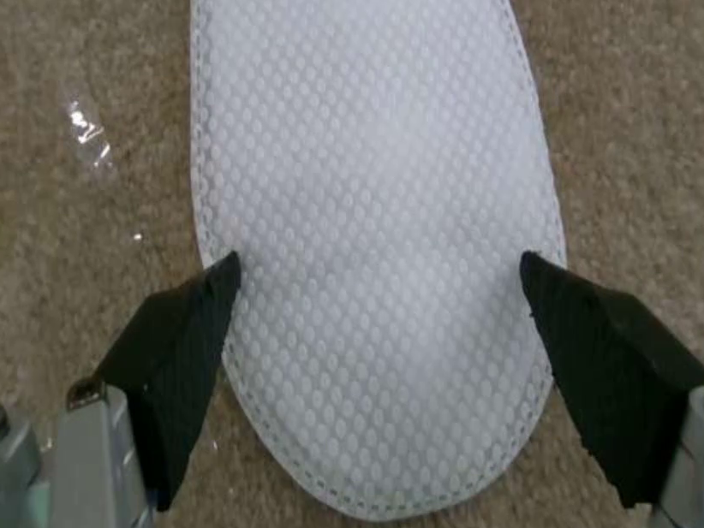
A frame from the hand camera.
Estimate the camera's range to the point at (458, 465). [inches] 5.0in
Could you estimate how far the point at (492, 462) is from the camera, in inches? 4.9in
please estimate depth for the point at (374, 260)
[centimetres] 13.8cm
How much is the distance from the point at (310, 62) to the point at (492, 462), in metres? 0.115m
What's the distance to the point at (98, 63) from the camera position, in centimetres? 13.6cm
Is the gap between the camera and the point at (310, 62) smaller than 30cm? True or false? true
